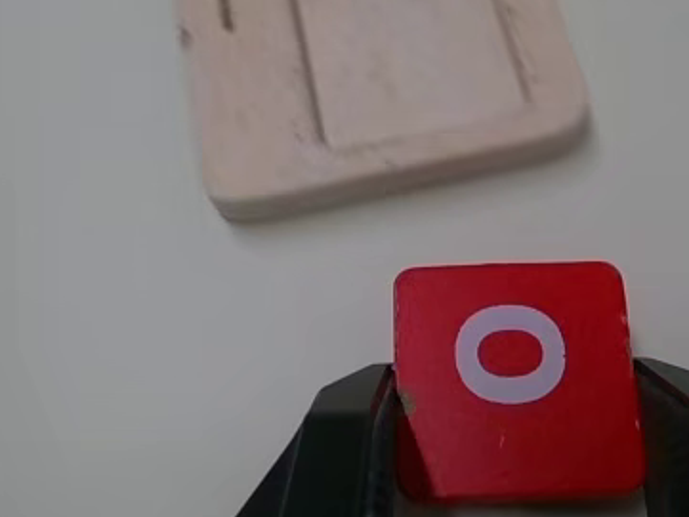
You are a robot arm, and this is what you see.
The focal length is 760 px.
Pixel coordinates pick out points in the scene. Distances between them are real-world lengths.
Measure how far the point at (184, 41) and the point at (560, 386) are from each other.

8 centimeters

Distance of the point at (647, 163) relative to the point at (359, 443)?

6 centimeters

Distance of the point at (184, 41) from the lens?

12 centimeters

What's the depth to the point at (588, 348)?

9 centimeters

